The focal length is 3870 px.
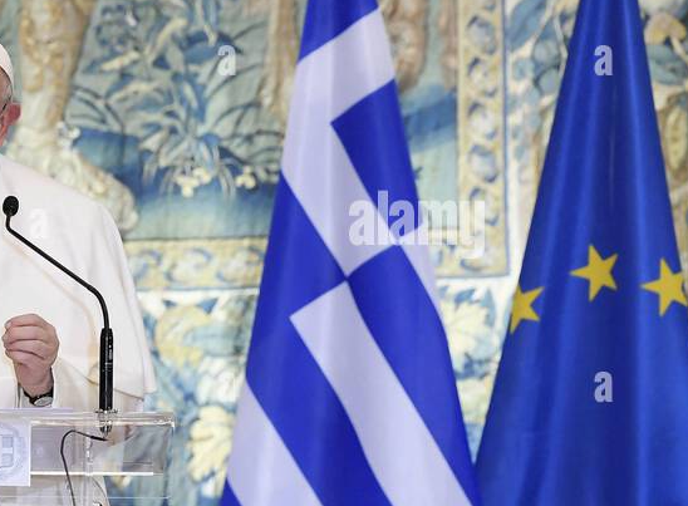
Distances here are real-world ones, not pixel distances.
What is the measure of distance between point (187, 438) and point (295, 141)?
1.61 meters

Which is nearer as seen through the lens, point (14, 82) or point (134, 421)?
point (134, 421)

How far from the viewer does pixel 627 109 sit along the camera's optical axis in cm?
927

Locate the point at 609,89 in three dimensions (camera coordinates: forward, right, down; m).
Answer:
(9.34, 0.64, -0.39)

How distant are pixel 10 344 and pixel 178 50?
3882 millimetres

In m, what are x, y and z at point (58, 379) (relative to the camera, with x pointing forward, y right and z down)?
(7.13, -0.53, 0.23)

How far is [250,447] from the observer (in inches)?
334

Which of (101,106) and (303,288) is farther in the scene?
(101,106)

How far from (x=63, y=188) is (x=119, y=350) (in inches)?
22.1

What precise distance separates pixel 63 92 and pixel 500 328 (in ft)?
4.37

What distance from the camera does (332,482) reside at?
854cm

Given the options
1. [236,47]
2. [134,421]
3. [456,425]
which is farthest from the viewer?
[236,47]

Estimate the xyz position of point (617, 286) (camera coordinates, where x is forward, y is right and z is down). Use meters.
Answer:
(9.16, 0.65, 0.08)

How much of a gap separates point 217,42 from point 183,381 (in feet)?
3.00

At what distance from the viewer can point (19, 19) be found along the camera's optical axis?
34.0 ft

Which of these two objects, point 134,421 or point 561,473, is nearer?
point 134,421

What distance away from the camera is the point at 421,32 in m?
10.4

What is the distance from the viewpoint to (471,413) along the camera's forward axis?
33.9ft

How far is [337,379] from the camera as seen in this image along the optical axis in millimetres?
8633

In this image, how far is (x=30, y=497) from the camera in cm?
695

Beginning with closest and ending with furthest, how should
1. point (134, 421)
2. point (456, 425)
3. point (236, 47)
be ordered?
point (134, 421)
point (456, 425)
point (236, 47)

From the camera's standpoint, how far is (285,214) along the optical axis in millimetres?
8802

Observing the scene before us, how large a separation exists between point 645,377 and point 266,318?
0.97m
